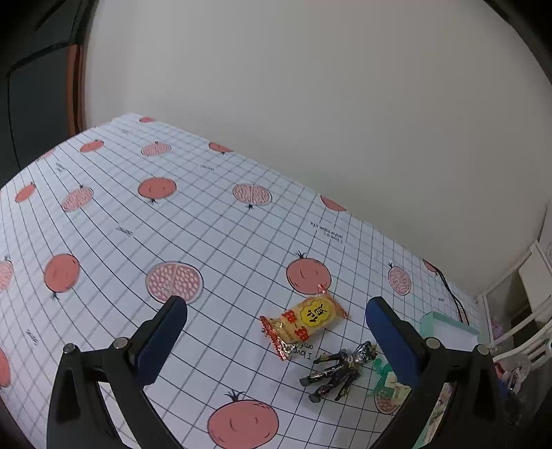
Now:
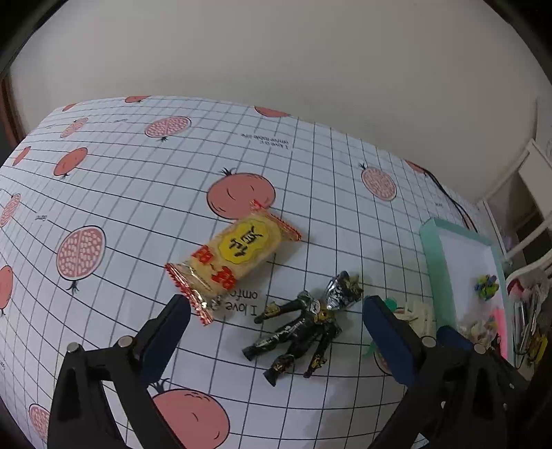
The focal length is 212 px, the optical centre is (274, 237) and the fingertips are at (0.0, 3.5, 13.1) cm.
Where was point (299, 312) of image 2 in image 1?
[338, 361]
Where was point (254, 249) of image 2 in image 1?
[321, 319]
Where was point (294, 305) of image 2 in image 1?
[337, 356]
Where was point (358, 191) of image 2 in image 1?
[384, 285]
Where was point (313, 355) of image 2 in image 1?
[341, 389]
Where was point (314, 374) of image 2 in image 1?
[338, 401]
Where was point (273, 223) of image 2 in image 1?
[332, 303]
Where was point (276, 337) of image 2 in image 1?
[325, 373]
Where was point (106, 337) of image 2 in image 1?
[196, 356]
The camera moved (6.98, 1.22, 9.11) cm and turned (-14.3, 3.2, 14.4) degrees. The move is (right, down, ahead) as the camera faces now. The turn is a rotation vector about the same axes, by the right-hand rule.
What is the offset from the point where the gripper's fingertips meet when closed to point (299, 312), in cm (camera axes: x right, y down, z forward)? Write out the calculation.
In image 1: (338, 361)
Lens distortion: too large to triangulate
Depth ≈ 16.0 cm
Right of the camera ≈ 2.0 cm
Down from the camera ≈ 6.0 cm
Offset = (right, down, depth) − fingertips = (2.0, 6.0, 16.0) − (0.0, 3.5, 13.1) = (2.0, 2.5, 2.9) cm
Between the fingers? no
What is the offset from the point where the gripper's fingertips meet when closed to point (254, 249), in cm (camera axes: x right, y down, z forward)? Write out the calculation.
In image 1: (321, 319)
Lens distortion: too large to triangulate
Depth ≈ 15.4 cm
Right of the camera = (x − centre x) × depth / focal length = (254 − 274) × 15.4 / 212 = -1.5 cm
Down from the camera = (y − centre y) × depth / focal length = (249 − 237) × 15.4 / 212 = 0.9 cm
Offset = (right, down, depth) − fingertips = (-1.5, 0.9, 15.4) − (0.0, 3.5, 13.1) = (-1.5, -2.6, 2.3) cm
Between the fingers? no
